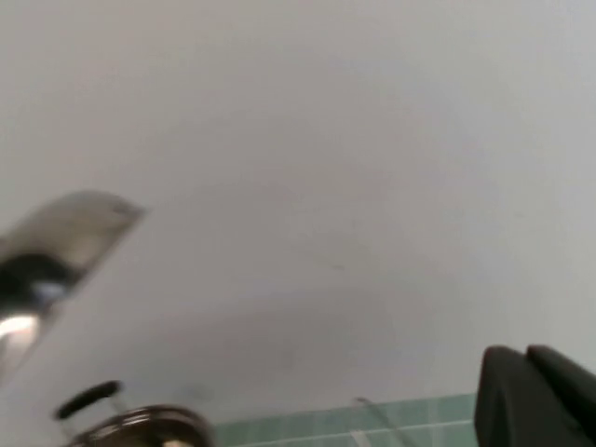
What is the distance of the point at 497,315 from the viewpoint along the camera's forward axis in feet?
1.995

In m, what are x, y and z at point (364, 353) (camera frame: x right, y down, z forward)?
(0.081, 0.140, 0.674)

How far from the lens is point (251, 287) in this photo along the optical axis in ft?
2.179

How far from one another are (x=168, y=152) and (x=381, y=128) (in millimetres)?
226

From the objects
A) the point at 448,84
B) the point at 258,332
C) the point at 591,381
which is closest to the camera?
the point at 591,381

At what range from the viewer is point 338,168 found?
0.566 metres

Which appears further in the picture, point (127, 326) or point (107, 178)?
point (127, 326)

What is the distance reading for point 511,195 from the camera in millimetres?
542

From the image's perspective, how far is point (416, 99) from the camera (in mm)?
515

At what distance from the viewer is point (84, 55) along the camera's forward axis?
0.561m

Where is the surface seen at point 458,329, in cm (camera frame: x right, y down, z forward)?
(17.9, 10.3, 62.7)

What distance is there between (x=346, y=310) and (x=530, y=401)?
56.2 centimetres

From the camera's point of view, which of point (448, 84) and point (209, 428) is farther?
point (209, 428)

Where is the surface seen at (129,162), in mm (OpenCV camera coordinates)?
(-180, -79, 614)

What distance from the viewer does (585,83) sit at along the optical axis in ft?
1.574

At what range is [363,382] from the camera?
27.35 inches

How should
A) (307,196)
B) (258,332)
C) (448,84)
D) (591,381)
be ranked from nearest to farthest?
1. (591,381)
2. (448,84)
3. (307,196)
4. (258,332)

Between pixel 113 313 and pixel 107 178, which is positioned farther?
pixel 113 313

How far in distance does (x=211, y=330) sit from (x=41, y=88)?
0.336 m

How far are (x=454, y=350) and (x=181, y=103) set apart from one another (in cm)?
40.1

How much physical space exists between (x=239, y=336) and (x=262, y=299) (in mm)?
69

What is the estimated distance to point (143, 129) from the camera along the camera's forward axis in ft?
1.938

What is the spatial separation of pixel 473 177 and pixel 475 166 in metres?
0.012
